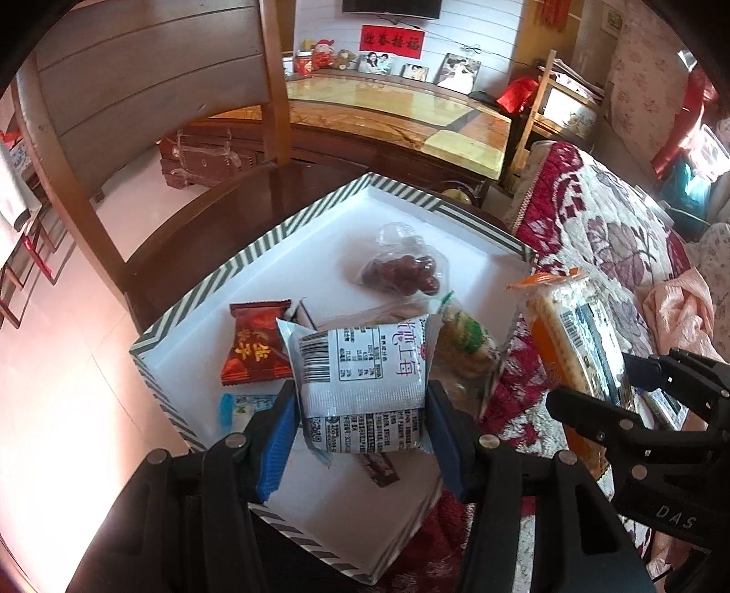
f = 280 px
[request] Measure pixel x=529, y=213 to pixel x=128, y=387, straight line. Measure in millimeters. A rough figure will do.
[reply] approximately 1016 mm
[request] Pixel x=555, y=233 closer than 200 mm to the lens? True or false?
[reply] false
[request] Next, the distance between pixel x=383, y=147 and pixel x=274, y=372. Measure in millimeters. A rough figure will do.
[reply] approximately 563 mm
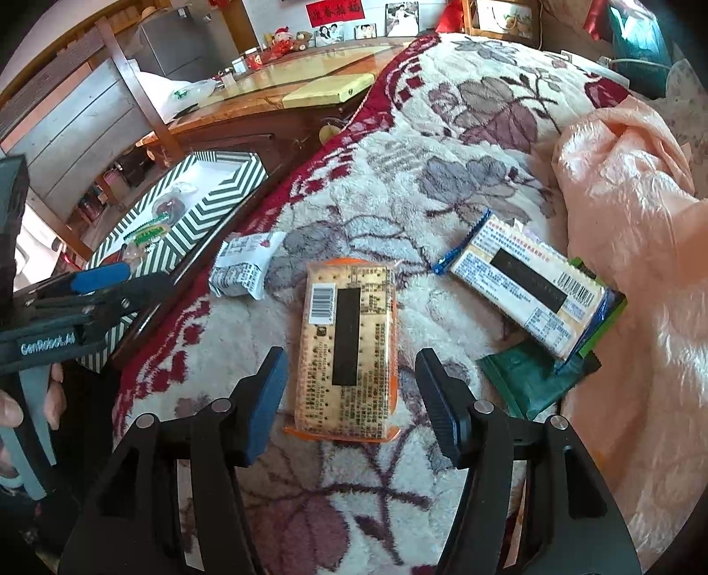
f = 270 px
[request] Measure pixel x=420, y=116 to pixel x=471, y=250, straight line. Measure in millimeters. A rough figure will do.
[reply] approximately 299 mm
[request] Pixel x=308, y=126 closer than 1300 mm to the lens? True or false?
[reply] true
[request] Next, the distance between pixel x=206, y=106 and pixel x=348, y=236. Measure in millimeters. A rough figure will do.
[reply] approximately 1092 mm
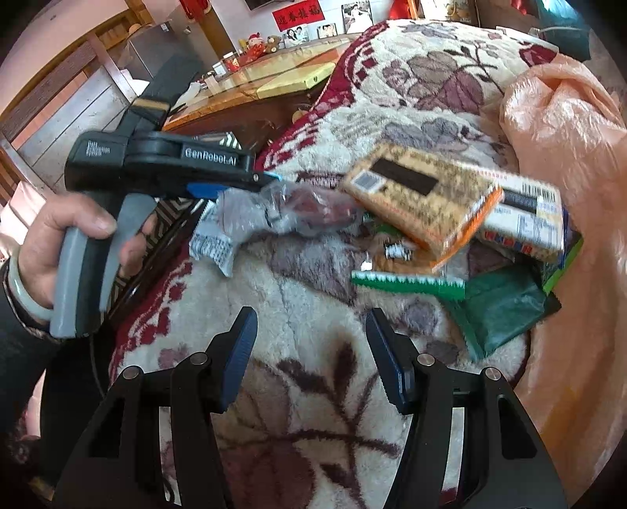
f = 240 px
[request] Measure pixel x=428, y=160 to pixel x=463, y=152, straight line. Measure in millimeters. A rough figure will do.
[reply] approximately 132 mm
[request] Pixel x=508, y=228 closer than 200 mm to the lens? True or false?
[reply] true
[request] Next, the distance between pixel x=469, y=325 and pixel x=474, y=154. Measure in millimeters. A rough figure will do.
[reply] approximately 200 mm
